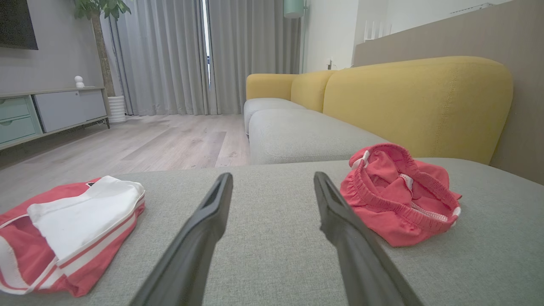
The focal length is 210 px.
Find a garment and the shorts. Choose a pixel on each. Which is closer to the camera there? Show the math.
Garment: at (399, 199), depth ≈ 28.2 cm
Shorts: at (76, 221), depth ≈ 23.9 cm
Comparison: 23.9 < 28.2
Answer: shorts
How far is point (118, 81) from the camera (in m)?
3.20
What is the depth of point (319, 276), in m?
0.22
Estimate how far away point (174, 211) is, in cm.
31.7
